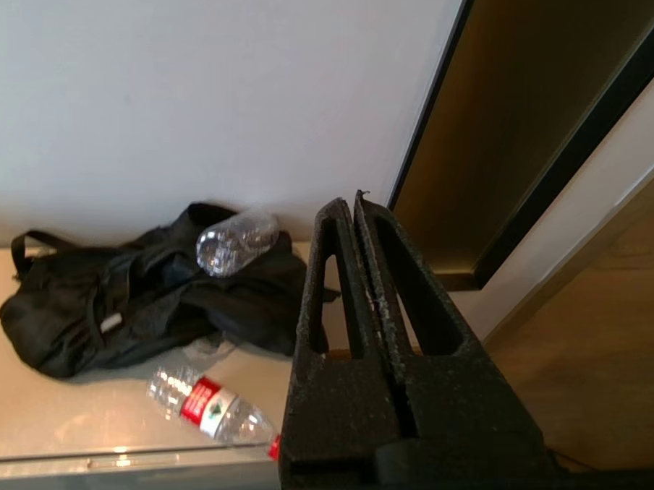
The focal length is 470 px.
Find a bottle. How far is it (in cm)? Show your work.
Location: (193, 398)
Edge pixels: (207, 434), (227, 389)
Apparent span = sqrt((227 - 207)^2 + (434 - 389)^2) = 49 px
Physical span: about 6.3 cm
Distance = focal length * physical span / apparent span = 470 * 6.3 / 49 = 60.4 cm
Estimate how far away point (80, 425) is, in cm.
66.6
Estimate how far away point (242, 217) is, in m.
0.707
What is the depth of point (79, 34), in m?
0.520
